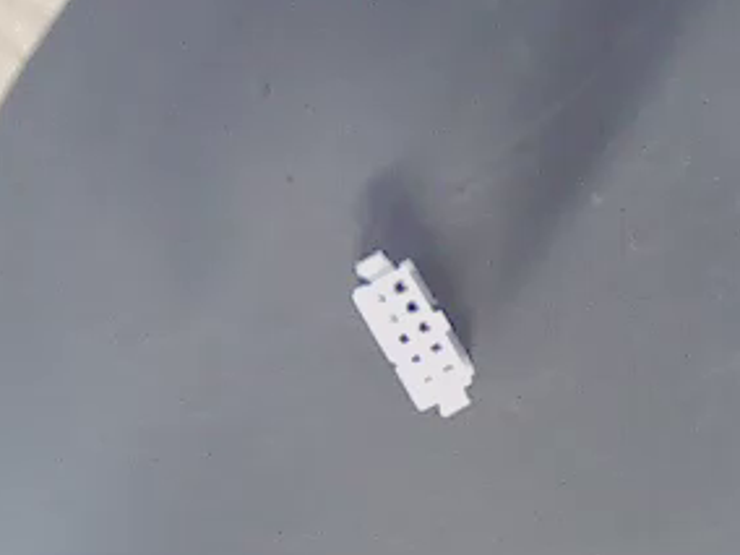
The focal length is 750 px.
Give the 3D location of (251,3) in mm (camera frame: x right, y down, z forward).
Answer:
(-25, -58, 148)

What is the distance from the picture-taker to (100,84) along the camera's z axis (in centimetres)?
15.0

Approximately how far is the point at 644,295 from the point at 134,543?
0.405 ft

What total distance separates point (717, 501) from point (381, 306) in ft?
0.298

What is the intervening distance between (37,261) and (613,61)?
13.3 cm

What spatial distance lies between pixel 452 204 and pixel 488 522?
6.6 centimetres

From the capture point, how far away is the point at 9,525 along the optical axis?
151mm

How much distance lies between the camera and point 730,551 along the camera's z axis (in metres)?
0.140

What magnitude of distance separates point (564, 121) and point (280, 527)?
0.102 m

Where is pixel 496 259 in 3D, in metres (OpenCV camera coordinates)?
(0.025, -0.003, 0.144)

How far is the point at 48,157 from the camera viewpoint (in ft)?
0.495

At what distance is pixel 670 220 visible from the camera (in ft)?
0.464

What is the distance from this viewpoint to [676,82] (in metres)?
0.141

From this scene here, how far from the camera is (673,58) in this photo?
14.1 cm

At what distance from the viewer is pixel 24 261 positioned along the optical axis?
151mm

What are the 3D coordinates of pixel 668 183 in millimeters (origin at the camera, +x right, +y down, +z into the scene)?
(62, -19, 142)

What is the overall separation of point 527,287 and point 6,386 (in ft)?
0.391

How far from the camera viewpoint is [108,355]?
14.9cm
